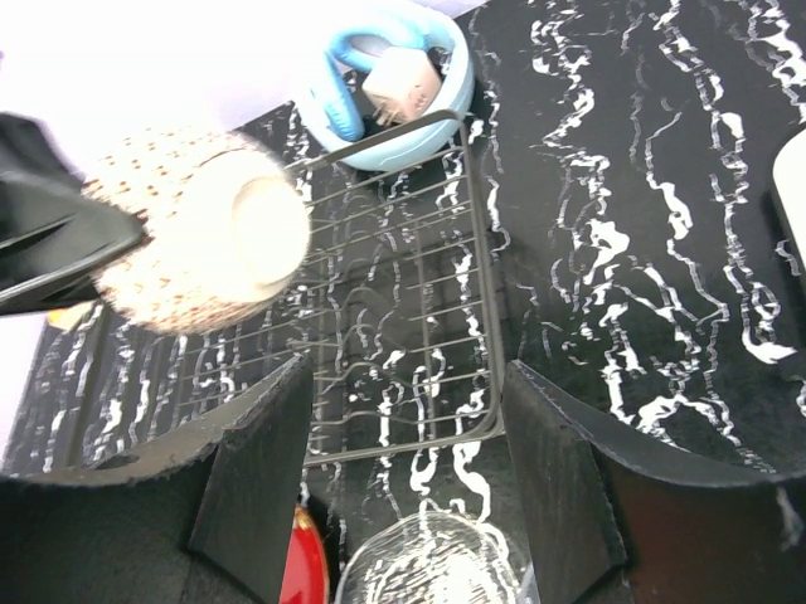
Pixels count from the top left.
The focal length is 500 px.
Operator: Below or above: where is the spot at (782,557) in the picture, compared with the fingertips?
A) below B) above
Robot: A)
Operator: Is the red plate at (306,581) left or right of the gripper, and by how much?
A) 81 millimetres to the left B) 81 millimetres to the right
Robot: A)
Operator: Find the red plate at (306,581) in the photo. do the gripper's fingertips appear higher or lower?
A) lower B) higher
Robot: B)
